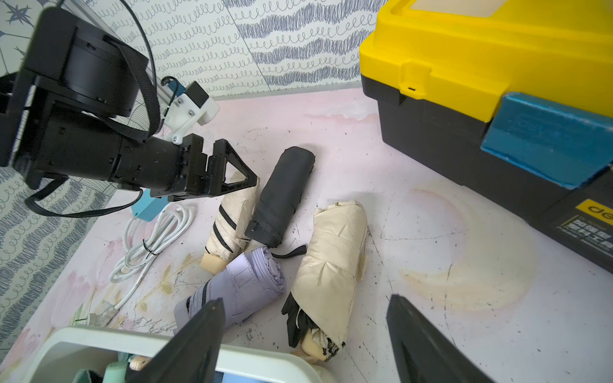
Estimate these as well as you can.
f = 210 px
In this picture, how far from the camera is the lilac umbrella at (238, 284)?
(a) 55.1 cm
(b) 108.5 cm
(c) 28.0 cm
(c) 28.0 cm
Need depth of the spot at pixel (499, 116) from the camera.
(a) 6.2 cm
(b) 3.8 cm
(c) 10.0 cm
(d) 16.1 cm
(d) 16.1 cm
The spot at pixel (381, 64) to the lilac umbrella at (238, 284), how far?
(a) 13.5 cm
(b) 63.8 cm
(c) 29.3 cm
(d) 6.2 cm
(c) 29.3 cm
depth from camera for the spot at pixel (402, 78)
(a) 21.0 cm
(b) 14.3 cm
(a) 21.0 cm
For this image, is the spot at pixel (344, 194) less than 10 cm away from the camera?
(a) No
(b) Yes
(a) No
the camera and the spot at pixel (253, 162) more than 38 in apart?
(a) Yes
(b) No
(b) No
